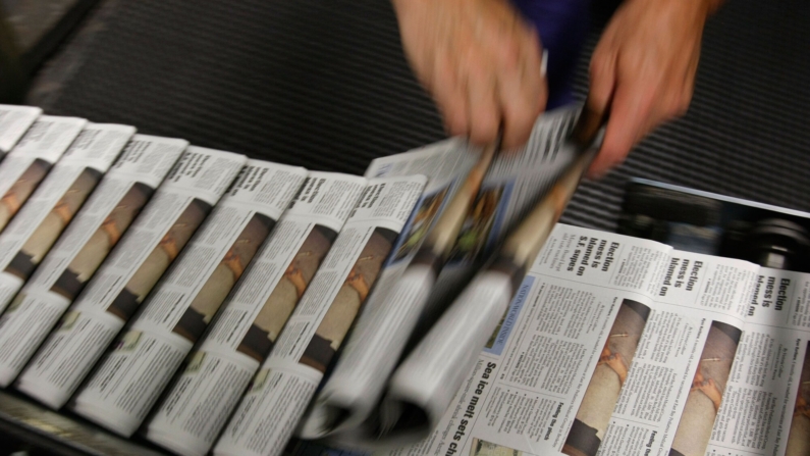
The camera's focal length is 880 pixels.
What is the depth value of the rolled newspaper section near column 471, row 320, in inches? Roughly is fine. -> Close to 26 inches.
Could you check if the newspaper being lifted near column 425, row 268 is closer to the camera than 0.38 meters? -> no
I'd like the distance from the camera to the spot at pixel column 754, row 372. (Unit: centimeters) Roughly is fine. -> About 90 centimeters.
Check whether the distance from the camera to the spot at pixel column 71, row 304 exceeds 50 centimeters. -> yes
